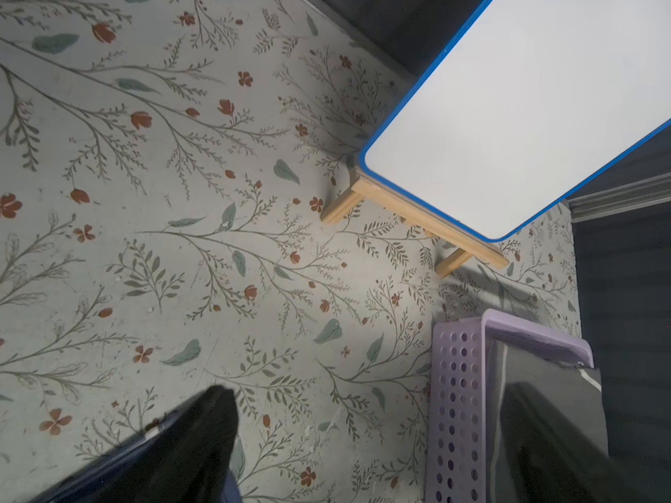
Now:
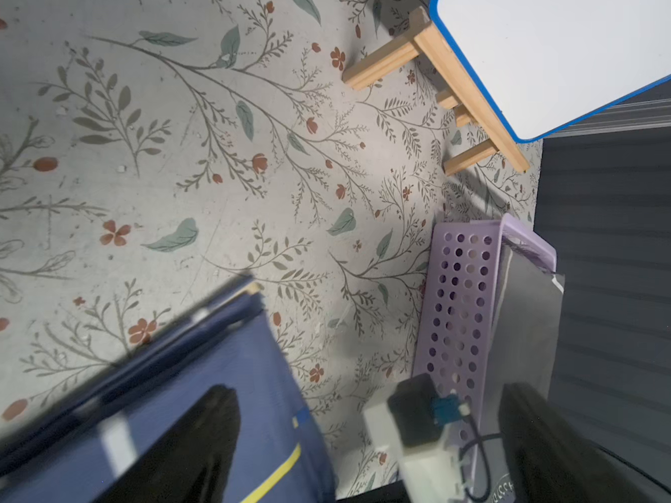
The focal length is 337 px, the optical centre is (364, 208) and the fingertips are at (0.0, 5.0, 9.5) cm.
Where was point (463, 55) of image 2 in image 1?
[402, 189]
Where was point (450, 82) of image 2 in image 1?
[394, 210]
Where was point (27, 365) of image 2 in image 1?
[78, 451]
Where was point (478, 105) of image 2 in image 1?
[429, 222]
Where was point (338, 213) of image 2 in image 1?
[323, 324]
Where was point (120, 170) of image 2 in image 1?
[149, 311]
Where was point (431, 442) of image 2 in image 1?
out of view
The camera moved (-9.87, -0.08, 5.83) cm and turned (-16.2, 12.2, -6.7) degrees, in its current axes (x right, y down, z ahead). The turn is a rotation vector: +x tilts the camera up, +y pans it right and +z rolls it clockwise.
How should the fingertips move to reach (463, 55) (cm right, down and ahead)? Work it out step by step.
In image 1: (402, 189)
Lens distortion: small
Without the rotation = (402, 189) rotated by (16.2, -12.2, 6.7) degrees = (338, 90)
Shift in x = 338 - 463 = -125 px
Pixels from centre = 338 - 364 = -26 px
Depth = (focal length * move right - pixels from centre * move ahead) / shift = (337 * (-9.87) - (-26) * 5.83) / (-125) = (-3326.19 - (-151.58)) / (-125) = -3174.61 / (-125) = 25.4 cm
Right of the camera ~ 7.5 cm
Down from the camera ~ -10.8 cm
From the fingertips = (right, down, depth) - fingertips = (7.5, -10.8, 25.4) - (0.0, 5.0, 9.5) = (7.5, -15.8, 15.9) cm
Is that point where the fingertips would close? no
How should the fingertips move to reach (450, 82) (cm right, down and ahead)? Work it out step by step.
In image 1: (394, 210)
Lens distortion: small
Without the rotation = (394, 210) rotated by (16.2, -12.2, 6.7) degrees = (327, 111)
Shift in x = 327 - 450 = -123 px
Pixels from centre = 327 - 364 = -37 px
Depth = (focal length * move right - pixels from centre * move ahead) / shift = (337 * (-9.87) - (-37) * 5.83) / (-123) = (-3326.19 - (-215.71)) / (-123) = -3110.48 / (-123) = 25.3 cm
Right of the camera ~ 6.5 cm
Down from the camera ~ -8.9 cm
From the fingertips = (right, down, depth) - fingertips = (6.5, -8.9, 25.3) - (0.0, 5.0, 9.5) = (6.5, -13.9, 15.8) cm
Is that point where the fingertips would close? no
